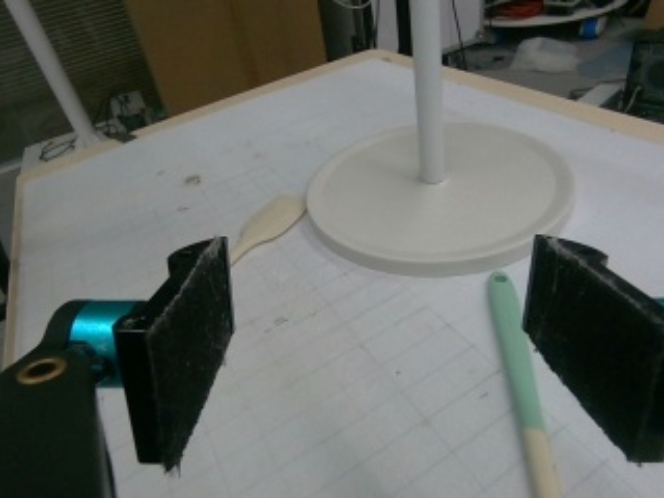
viewer distance to the mint-handled utensil at [519, 351] (metres) ... 0.23
the spot at [660, 154] z distance from camera (metres) ... 0.36
closer to viewer the spot at [25, 23] vs the spot at [374, 38] ... spot at [374, 38]
